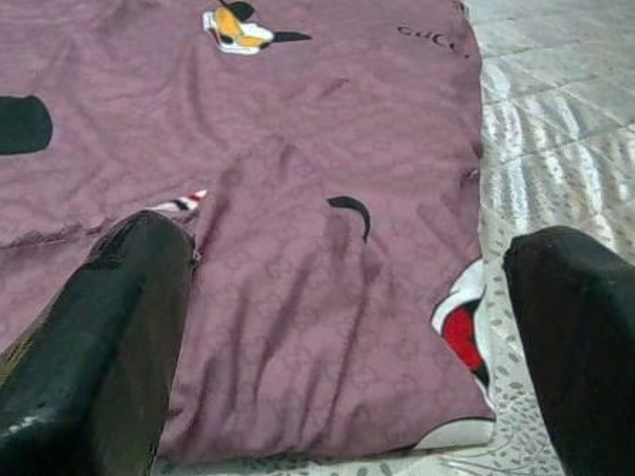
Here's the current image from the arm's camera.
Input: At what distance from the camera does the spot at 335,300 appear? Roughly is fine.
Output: 0.34 meters
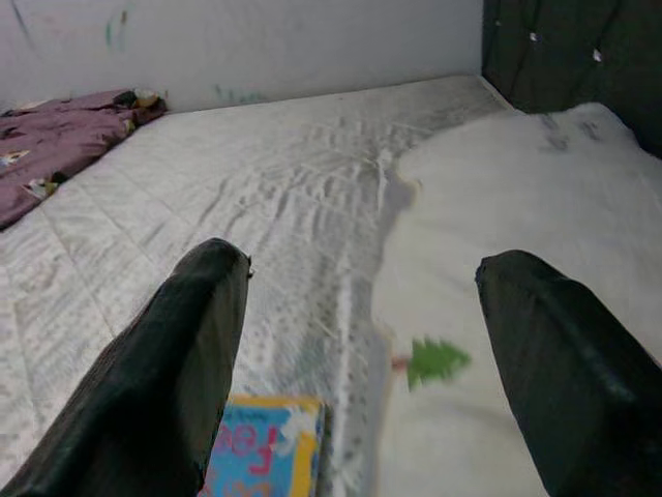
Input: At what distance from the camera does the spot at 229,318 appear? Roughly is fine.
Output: 0.09 meters
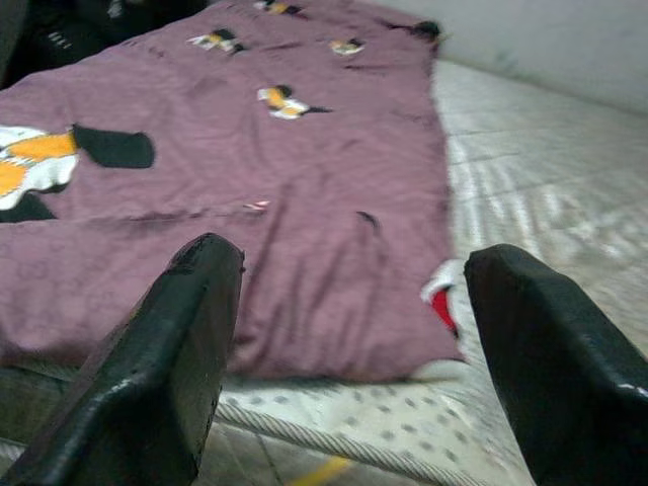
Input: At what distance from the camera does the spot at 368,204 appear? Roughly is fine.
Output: 0.48 meters
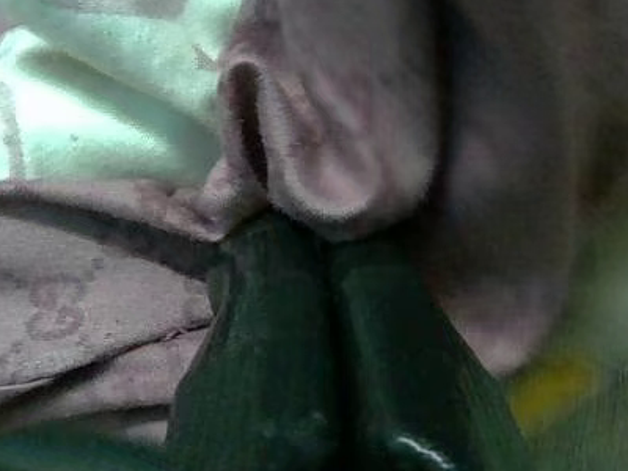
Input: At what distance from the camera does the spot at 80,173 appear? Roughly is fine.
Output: 0.11 meters
